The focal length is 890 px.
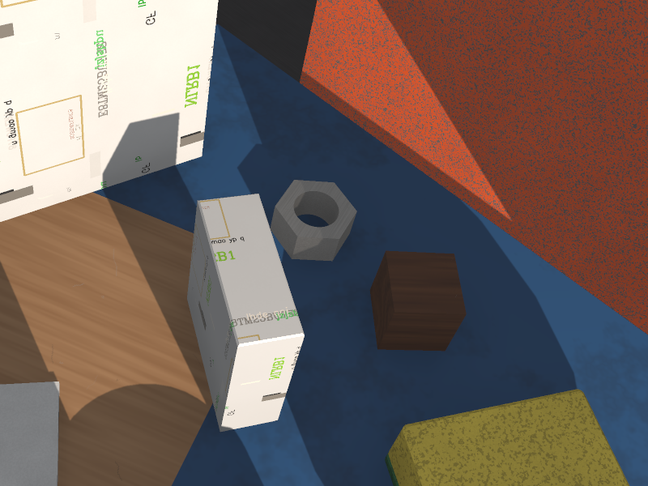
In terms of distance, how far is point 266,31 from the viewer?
5.462 ft

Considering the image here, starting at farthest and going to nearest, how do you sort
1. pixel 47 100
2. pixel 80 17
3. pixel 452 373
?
pixel 452 373 → pixel 47 100 → pixel 80 17

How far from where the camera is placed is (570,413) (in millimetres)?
407

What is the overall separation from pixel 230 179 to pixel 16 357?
0.506 ft

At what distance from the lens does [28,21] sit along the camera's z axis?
368 millimetres

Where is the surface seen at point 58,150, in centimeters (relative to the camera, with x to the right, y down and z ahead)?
(-13.1, -4.6, 43.7)

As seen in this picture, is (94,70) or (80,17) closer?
(80,17)

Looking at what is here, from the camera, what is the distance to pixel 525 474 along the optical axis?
38.4 cm

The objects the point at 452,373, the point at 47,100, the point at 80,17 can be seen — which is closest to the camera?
the point at 80,17

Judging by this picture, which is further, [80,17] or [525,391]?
[525,391]

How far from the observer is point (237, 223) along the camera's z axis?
0.38 meters

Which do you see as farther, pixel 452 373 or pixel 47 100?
pixel 452 373

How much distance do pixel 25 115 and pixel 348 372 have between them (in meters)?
0.20

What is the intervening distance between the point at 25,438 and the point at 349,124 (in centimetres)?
26.6

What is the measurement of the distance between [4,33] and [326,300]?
20.2cm

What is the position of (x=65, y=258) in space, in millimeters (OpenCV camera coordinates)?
(-131, 8, 449)

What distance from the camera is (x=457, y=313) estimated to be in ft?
1.41

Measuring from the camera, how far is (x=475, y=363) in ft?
1.50

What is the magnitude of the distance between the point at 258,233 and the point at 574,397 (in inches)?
6.54

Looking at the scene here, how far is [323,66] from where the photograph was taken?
2.400 ft

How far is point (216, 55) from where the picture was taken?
0.56 meters

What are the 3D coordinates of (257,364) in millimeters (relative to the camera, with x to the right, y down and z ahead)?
(-27, 50, 364)

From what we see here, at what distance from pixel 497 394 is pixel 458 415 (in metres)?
0.06
